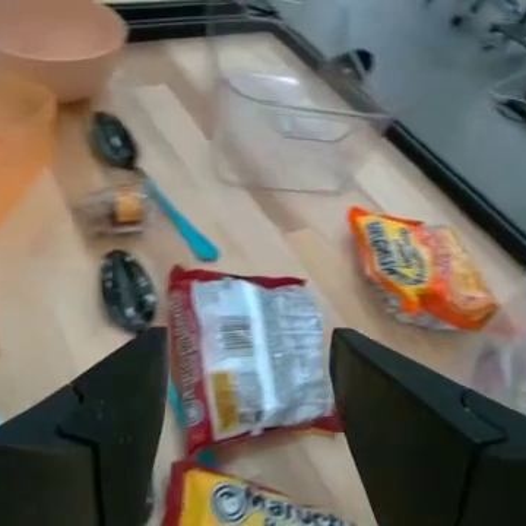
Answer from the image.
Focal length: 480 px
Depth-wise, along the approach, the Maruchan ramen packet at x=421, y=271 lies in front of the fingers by 11 in.
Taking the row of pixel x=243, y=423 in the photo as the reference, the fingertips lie above it.
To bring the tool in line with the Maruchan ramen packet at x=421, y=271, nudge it right.
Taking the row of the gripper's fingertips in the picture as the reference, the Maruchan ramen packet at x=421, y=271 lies above it.
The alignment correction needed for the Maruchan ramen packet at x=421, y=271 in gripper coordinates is 7 in right and 3 in down.
